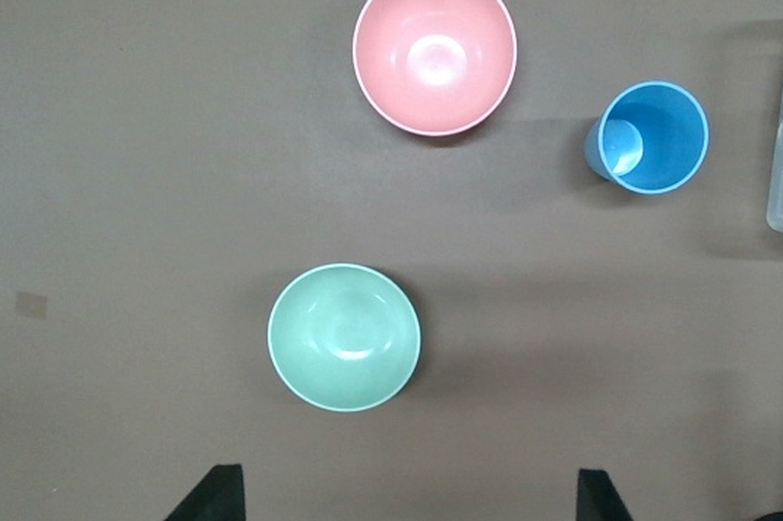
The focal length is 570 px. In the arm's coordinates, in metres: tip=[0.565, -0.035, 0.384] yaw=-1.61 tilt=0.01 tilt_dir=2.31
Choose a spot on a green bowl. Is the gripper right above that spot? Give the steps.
Green bowl: pixel (343, 327)
Where the gripper would land: (439, 288)
Gap right in the picture ≈ -0.094 m
Gap up in the picture ≈ -0.036 m
Picture right, in the arm's axes = (cos(yaw), sin(yaw)) = (cos(-1.61), sin(-1.61)) = (-0.039, -0.999)
Picture up, in the arm's axes = (-sin(yaw), cos(yaw)) = (0.999, -0.039)
Move = gap right × picture right + gap up × picture up = -0.094 × (-0.039, -0.999) + (-0.036) × (0.999, -0.039) = (-0.032, 0.095) m
Goal = tip + move = (0.565, -0.035) + (-0.032, 0.095) = (0.533, 0.060) m
Distance to move = √((-0.032)² + 0.095²) = 0.100 m
Lined up (within 0.02 m)? 0.100 ≥ 0.02, so no
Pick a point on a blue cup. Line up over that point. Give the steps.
Blue cup: pixel (649, 141)
Where the gripper would land: (439, 288)
Gap right in the picture ≈ 0.192 m
Gap up in the picture ≈ 0.136 m
Picture right, in the arm's axes = (cos(yaw), sin(yaw)) = (cos(-1.61), sin(-1.61)) = (-0.039, -0.999)
Picture up, in the arm's axes = (-sin(yaw), cos(yaw)) = (0.999, -0.039)
Move = gap right × picture right + gap up × picture up = 0.192 × (-0.039, -0.999) + 0.136 × (0.999, -0.039) = (0.128, -0.197) m
Goal = tip + move = (0.565, -0.035) + (0.128, -0.197) = (0.693, -0.232) m
Distance to move = √(0.128² + (-0.197)²) = 0.235 m
Lined up to begin with (within 0.02 m)? 0.235 ≥ 0.02, so no
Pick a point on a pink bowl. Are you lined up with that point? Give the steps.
Pink bowl: pixel (435, 46)
Where the gripper would land: (439, 288)
Gap right in the picture ≈ -0.001 m
Gap up in the picture ≈ 0.220 m
Picture right, in the arm's axes = (cos(yaw), sin(yaw)) = (cos(-1.61), sin(-1.61)) = (-0.039, -0.999)
Picture up, in the arm's axes = (-sin(yaw), cos(yaw)) = (0.999, -0.039)
Move = gap right × picture right + gap up × picture up = -0.001 × (-0.039, -0.999) + 0.220 × (0.999, -0.039) = (0.220, -0.008) m
Goal = tip + move = (0.565, -0.035) + (0.220, -0.008) = (0.785, -0.043) m
Distance to move = √(0.220² + (-0.008)²) = 0.220 m
Lined up (within 0.02 m)? 0.220 ≥ 0.02, so no
